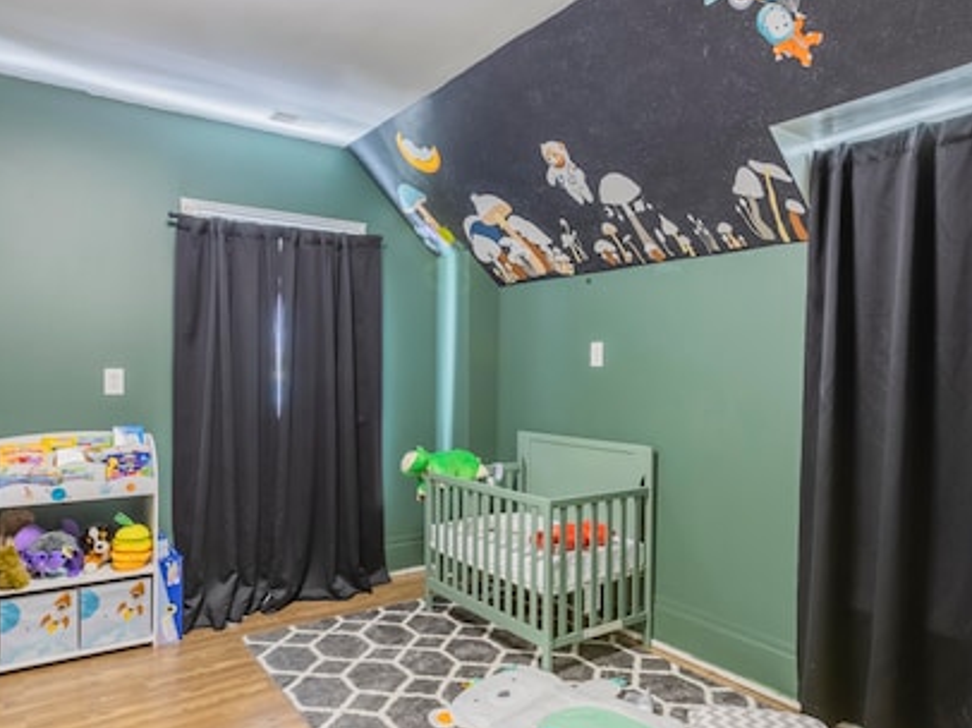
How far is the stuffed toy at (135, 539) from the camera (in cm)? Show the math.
Endpoints: (125, 514), (125, 572)
Physical size ≈ 24.4 cm
Size in the image = 572 − 514 = 58 px
Focal length ≈ 680 px
Distance from the camera = focal length × physical size ÷ size in the image = 680 × 24.4 ÷ 58 = 286.1 cm
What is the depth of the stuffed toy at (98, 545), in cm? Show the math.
Endpoints: (95, 524), (97, 570)
Physical size ≈ 19.6 cm
Size in the image = √((97 − 95)² + (570 − 524)²) = 46 px
Distance from the camera = focal length × physical size ÷ size in the image = 680 × 19.6 ÷ 46 = 289.7 cm
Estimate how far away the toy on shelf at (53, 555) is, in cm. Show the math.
Endpoints: (18, 551), (83, 551)
Physical size ≈ 26.4 cm
Size in the image = 83 − 18 = 65 px
Distance from the camera = focal length × physical size ÷ size in the image = 680 × 26.4 ÷ 65 = 276.2 cm
